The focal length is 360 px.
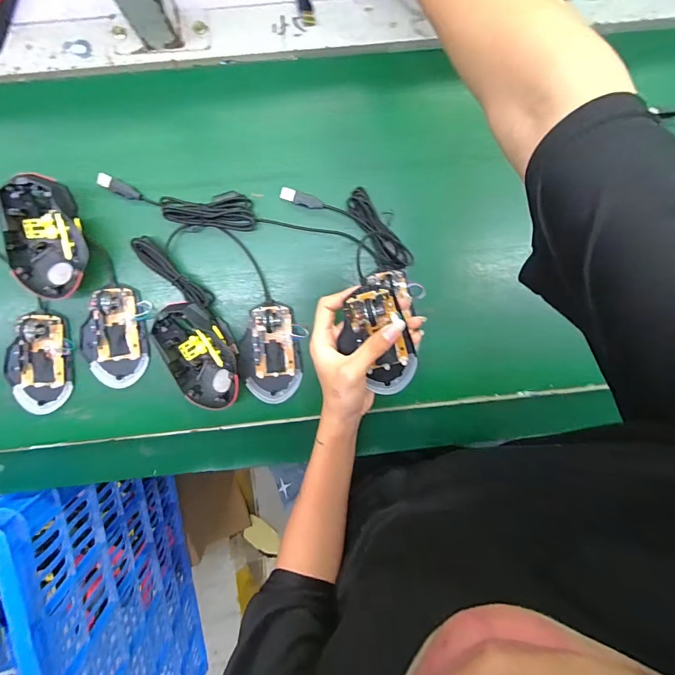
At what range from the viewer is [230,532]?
1185 mm

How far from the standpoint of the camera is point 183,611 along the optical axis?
0.752 m

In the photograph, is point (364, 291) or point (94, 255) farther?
point (94, 255)

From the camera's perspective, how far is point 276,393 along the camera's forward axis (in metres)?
0.420

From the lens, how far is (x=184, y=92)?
0.488 m

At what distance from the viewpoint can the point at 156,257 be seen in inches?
14.77

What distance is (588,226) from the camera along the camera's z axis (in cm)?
20.0

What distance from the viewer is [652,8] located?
1.237ft

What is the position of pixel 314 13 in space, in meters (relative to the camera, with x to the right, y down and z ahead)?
(-0.026, -0.347, 0.360)

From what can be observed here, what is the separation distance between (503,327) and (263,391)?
0.497 m

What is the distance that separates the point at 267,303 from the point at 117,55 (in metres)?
0.307

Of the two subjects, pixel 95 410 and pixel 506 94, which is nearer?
pixel 506 94

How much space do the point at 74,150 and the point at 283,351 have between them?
0.455 meters

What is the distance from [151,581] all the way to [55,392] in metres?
0.444

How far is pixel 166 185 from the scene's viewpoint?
0.574 metres

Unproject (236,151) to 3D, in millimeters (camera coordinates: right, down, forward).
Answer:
(-160, -293, 537)

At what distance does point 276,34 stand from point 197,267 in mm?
265

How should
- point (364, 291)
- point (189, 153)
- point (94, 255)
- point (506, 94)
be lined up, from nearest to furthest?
point (506, 94), point (364, 291), point (94, 255), point (189, 153)

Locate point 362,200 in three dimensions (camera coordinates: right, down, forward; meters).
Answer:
(0.026, -0.152, 0.386)

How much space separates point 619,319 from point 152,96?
0.613 m

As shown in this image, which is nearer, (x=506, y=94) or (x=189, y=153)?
(x=506, y=94)

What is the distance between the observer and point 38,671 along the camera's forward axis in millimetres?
389

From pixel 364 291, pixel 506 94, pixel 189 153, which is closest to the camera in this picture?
pixel 506 94
